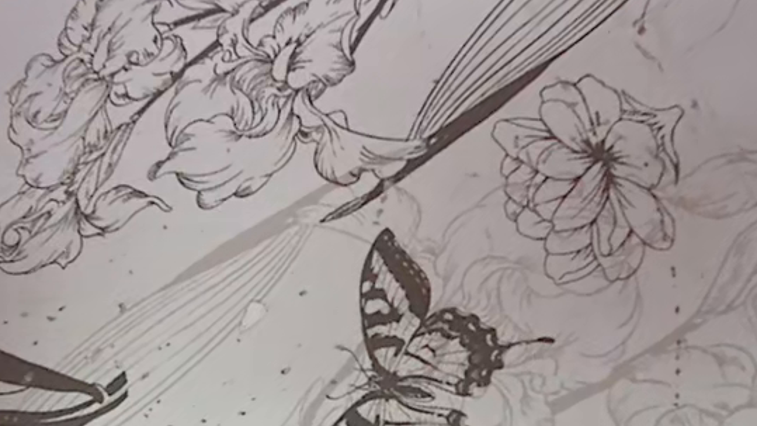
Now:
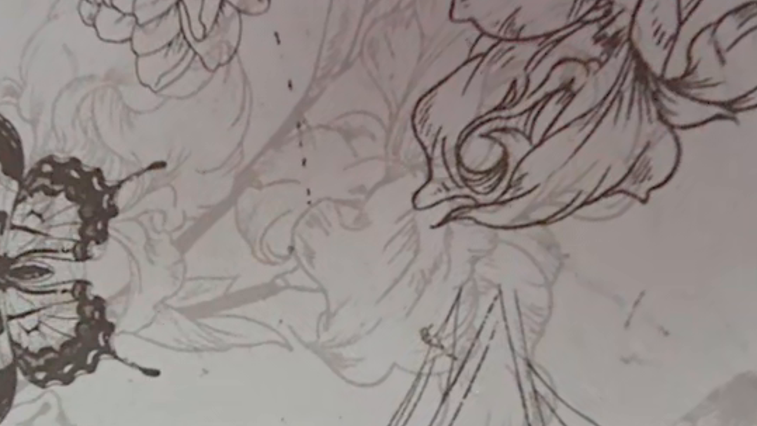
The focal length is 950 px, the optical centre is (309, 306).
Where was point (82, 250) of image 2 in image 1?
[463, 387]
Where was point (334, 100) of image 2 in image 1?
[714, 331]
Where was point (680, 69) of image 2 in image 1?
out of view
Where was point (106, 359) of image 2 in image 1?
out of view
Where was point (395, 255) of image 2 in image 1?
out of view
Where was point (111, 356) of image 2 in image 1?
out of view
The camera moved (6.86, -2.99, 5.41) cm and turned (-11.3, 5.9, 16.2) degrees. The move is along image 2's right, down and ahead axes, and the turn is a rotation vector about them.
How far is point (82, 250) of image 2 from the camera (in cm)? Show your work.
Match in image 1: (463, 387)
Lens distortion: small
Corrected for the turn = (463, 387) rotated by (11.3, -5.9, -16.2) degrees = (356, 169)
Shift in x = 356 - 82 = 274 px
Pixels from centre = 356 - 309 = 47 px
Depth = (focal length * move right - pixels from centre * move ahead) / shift = (950 * 6.86 - 47 * 5.41) / 274 = (6517 - 254.27) / 274 = 6262.73 / 274 = 22.9 cm
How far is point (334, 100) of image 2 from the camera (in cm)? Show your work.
Match in image 1: (714, 331)
Lens distortion: small, but non-square pixels can throw off triangulation
Depth by eye ≈ 20.8 cm
